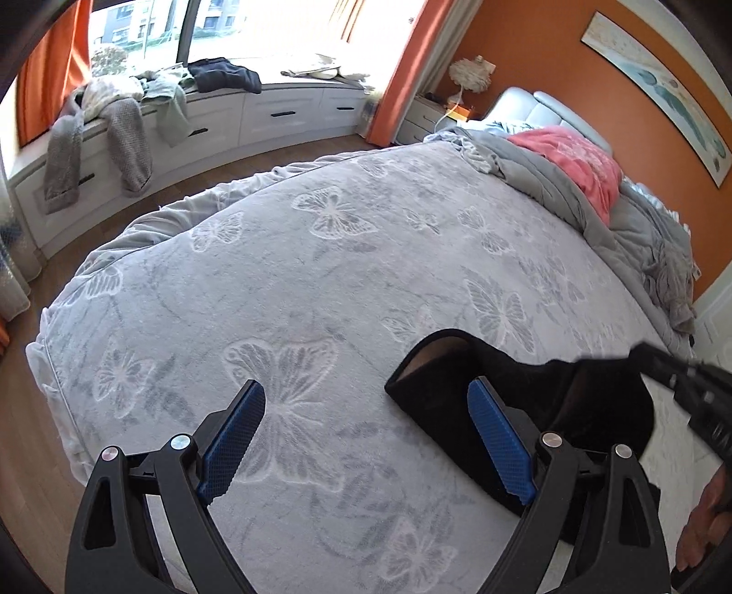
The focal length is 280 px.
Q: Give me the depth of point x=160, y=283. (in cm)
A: About 21.8 centimeters.
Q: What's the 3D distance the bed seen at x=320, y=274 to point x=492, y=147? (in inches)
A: About 36.6 inches, straight-line.
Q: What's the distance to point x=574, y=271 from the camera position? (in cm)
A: Looks like 59.2 centimeters.
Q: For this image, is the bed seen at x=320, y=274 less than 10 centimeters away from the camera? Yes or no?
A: no
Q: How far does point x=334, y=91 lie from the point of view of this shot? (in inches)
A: Roughly 46.4 inches.
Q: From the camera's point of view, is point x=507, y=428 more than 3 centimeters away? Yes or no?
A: yes
